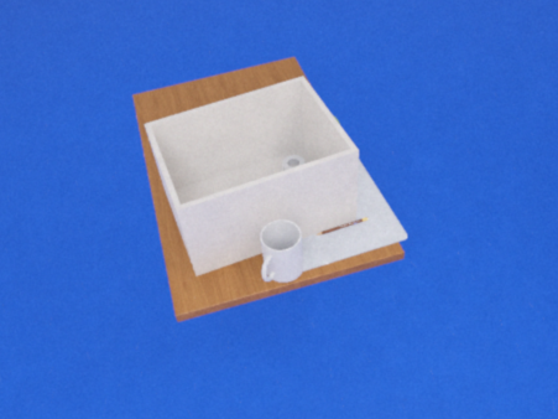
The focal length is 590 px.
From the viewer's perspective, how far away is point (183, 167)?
1.48 m

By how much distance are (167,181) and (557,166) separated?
1881 millimetres

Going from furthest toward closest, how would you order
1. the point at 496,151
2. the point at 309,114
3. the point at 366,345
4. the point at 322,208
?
the point at 496,151
the point at 366,345
the point at 309,114
the point at 322,208

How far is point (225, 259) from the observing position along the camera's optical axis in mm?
1324

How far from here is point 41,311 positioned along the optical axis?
2177mm

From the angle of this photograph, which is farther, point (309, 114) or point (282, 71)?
point (282, 71)

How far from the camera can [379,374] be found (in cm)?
191.0

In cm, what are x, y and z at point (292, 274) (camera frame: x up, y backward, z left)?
(-14.2, -128.3, -3.0)

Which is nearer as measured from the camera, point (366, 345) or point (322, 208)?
point (322, 208)

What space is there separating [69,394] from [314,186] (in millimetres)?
1225

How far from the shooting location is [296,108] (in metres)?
1.48

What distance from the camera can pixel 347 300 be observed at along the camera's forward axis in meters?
2.11

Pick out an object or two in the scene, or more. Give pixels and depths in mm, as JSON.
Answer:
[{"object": "mug", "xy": [281, 260], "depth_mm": 1239}]

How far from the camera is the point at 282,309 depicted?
210.7cm

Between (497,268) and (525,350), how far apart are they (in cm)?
33.3

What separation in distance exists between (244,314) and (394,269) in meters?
0.58

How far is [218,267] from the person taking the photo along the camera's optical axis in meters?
1.33

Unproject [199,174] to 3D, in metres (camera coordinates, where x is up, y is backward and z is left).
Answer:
(0.091, -1.511, 0.204)
